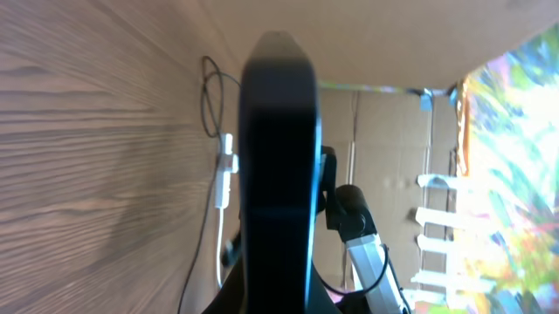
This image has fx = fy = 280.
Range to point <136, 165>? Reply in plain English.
The camera is separated from point <136, 165> by 38.7 cm.
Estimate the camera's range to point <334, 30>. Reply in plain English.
From where the picture was taken, point <334, 30> is about 70.4 cm away.
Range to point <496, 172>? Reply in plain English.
The distance from the camera to point <496, 172> is 113.6 cm.
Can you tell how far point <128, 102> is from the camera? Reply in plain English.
The camera sees point <128, 102> at a depth of 36.0 cm.
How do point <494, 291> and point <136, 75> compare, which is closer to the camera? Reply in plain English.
Of point <494, 291> and point <136, 75>, the one in front from the camera's view is point <136, 75>.
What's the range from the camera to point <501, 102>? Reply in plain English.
The depth of point <501, 102> is 113.7 cm.
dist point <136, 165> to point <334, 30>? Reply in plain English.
The Euclidean distance from point <136, 165> to point <334, 30> measures 56.2 cm.
